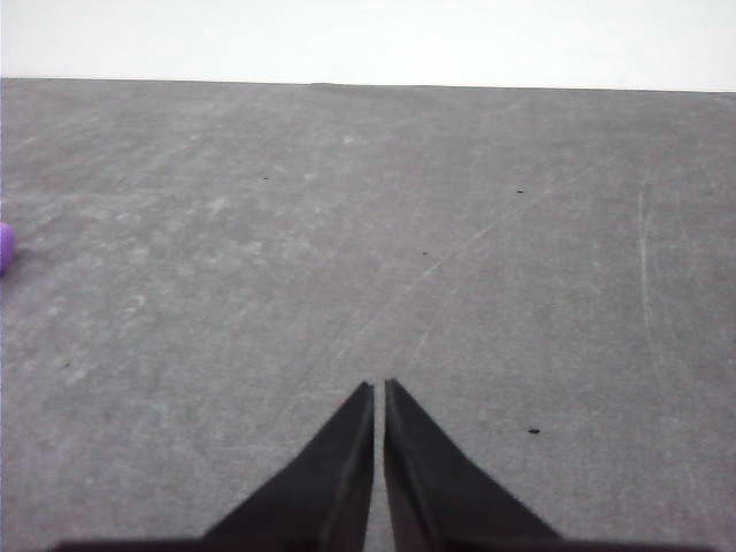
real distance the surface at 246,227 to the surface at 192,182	0.105 meters.
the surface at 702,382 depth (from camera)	0.265 meters.
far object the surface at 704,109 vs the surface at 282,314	The surface at 704,109.
